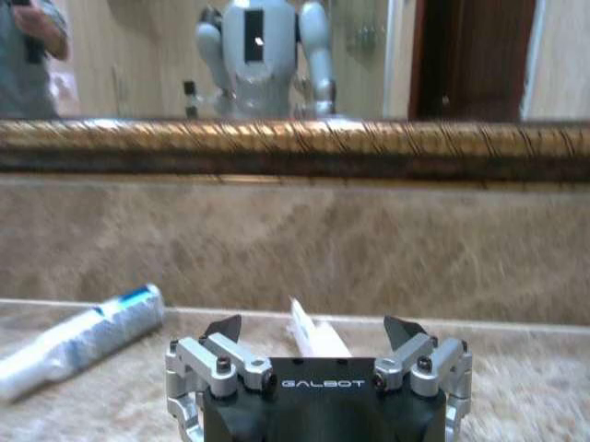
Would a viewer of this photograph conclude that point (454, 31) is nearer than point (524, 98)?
No

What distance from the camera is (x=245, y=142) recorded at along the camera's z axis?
0.329 m

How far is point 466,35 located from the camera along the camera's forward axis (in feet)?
3.805

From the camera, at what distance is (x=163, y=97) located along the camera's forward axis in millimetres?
2676

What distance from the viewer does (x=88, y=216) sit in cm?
37.2

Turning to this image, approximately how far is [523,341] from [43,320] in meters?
0.568

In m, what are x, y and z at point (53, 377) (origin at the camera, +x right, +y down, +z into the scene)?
(-0.227, 0.103, 0.279)

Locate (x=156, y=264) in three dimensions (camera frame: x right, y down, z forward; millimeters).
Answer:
(-178, 33, 379)

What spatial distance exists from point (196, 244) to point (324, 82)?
34.15 inches

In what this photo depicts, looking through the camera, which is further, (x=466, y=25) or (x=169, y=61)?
(x=169, y=61)

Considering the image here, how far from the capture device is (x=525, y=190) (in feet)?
1.081

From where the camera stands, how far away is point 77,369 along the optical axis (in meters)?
0.292

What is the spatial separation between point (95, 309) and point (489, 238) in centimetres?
43.3

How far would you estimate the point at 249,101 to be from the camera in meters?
1.160

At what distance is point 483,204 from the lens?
0.336m

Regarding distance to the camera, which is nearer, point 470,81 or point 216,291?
point 216,291

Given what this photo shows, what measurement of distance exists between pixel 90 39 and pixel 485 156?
232.8 cm

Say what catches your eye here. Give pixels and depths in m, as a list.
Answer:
- longer plain white tube (312, 332): 0.293 m
